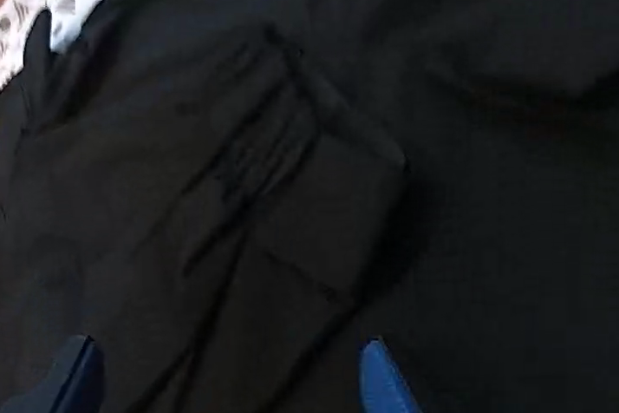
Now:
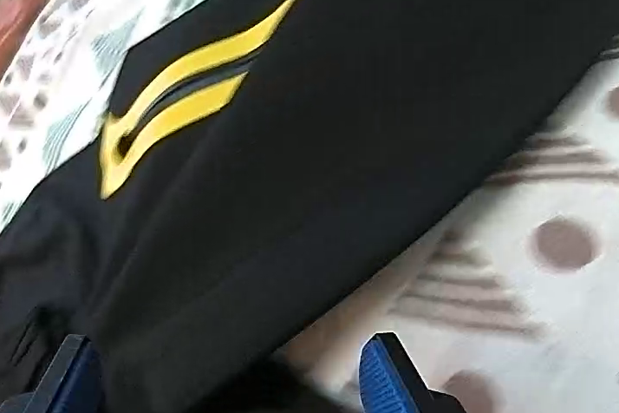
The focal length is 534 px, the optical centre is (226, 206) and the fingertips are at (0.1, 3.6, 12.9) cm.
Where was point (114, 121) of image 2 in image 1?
out of view
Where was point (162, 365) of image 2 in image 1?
[501, 38]
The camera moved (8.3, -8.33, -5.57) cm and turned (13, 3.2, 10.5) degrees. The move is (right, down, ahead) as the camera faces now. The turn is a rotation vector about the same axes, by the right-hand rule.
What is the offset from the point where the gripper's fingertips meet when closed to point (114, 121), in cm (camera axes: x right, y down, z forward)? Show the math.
Match in image 1: out of view, so can't triangulate
Depth ≈ 30.2 cm
Right of the camera ≈ -6.5 cm
Down from the camera ≈ -4.9 cm
From the fingertips = (right, down, depth) - fingertips = (-6.5, -4.9, 30.2) - (0.1, 3.6, 12.9) = (-6.6, -8.5, 17.3) cm
If I closed now, would that point be between the fingertips? no
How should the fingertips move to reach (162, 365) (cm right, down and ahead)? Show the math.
Match in image 1: (501, 38)
Lens distortion: too large to triangulate
Depth ≈ 18.8 cm
Right of the camera ≈ -2.3 cm
Down from the camera ≈ 5.8 cm
From the fingertips = (right, down, depth) - fingertips = (-2.3, 5.8, 18.8) - (0.1, 3.6, 12.9) = (-2.4, 2.2, 5.9) cm
If I closed now, would that point be between the fingertips? no
